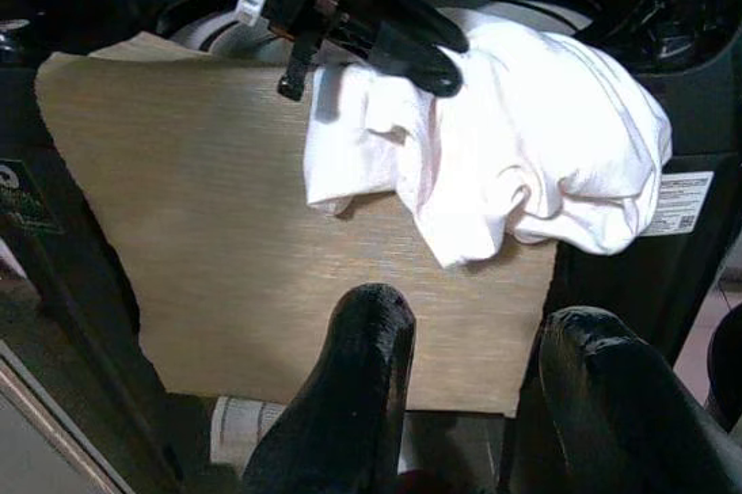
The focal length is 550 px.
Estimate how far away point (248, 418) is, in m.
0.46
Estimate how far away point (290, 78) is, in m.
0.26
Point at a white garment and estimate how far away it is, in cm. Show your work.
Pixel: (550, 147)
Opposite edges: (313, 99), (657, 192)
Size in pixels = sqrt((657 - 313)**2 + (192 - 99)**2) = 356 px
True size ~ 19.6 cm
Distance from the camera = focal length * true size / size in pixels = 550 * 19.6 / 356 = 30.3 cm
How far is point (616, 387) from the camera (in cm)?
7.1
